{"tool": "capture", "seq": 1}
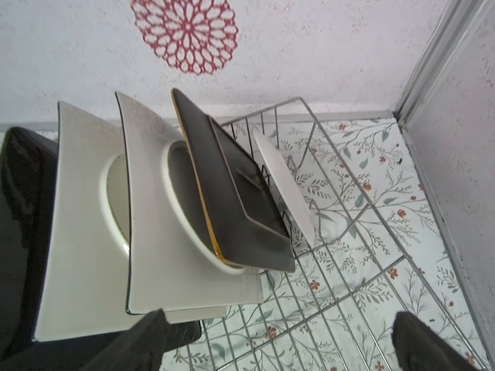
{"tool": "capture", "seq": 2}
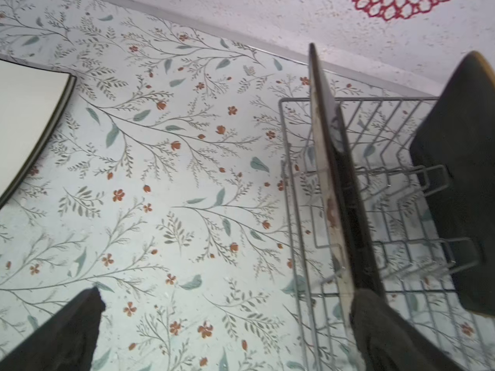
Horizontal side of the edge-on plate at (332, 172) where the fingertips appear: left
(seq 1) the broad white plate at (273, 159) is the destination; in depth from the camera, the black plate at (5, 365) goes farther
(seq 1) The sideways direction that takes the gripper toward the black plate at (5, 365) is left.
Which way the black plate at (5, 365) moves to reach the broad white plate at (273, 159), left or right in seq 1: right.
